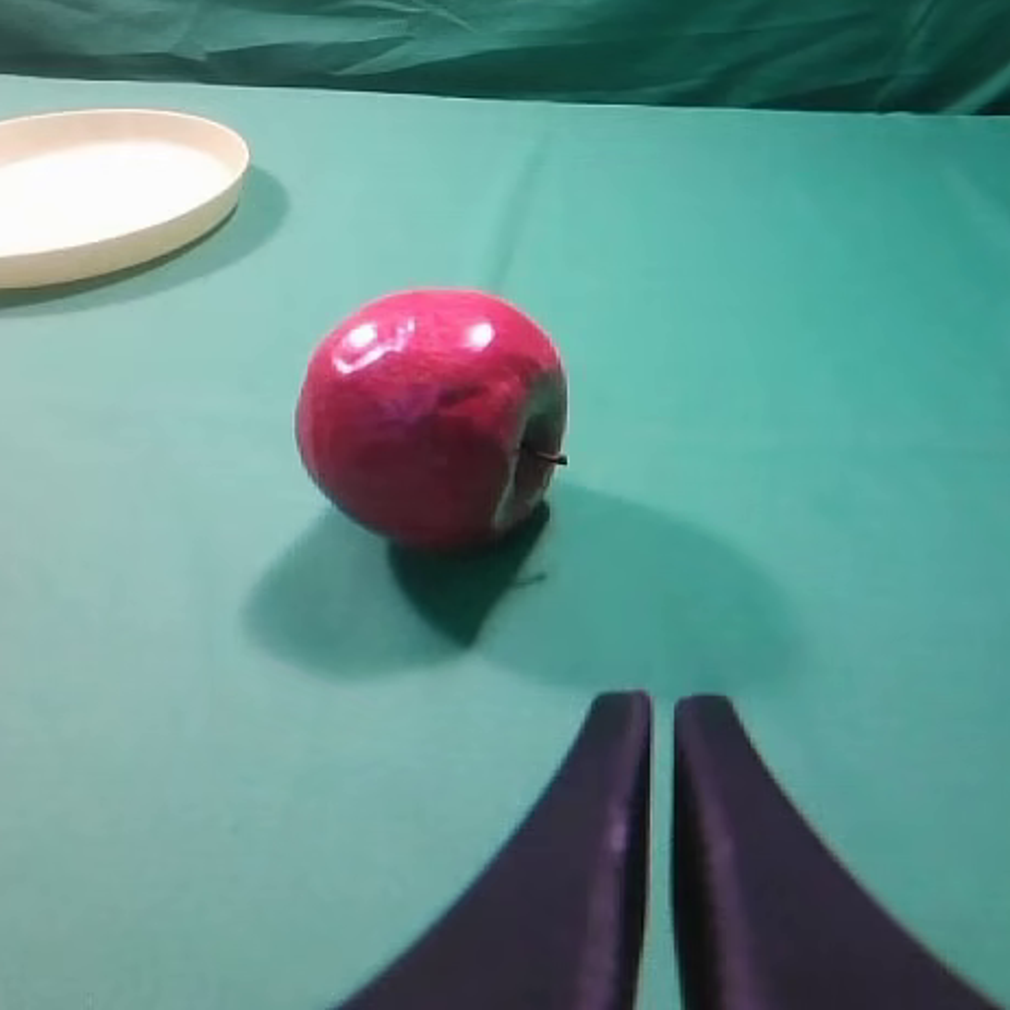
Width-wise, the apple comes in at 0.08 m.
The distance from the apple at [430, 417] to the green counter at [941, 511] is 0.17 m.
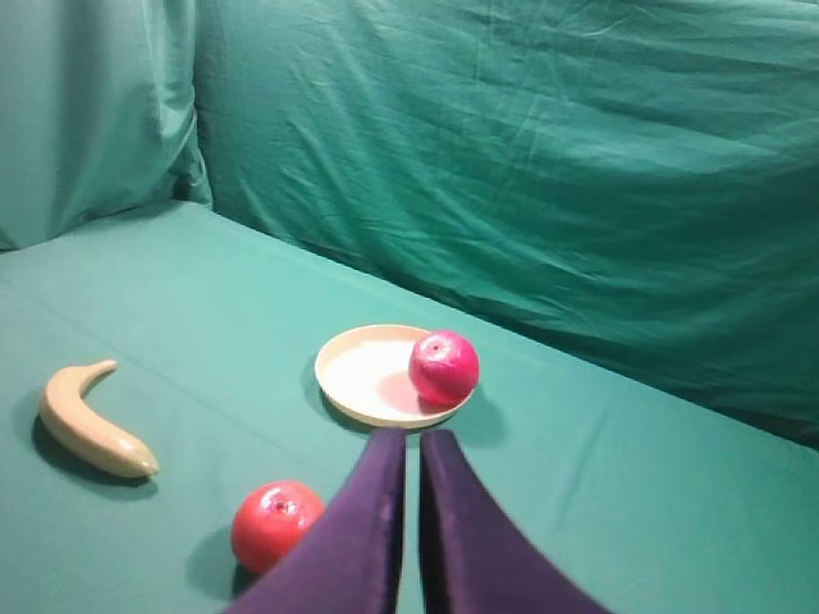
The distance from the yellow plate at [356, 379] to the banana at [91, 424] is 0.27 m.
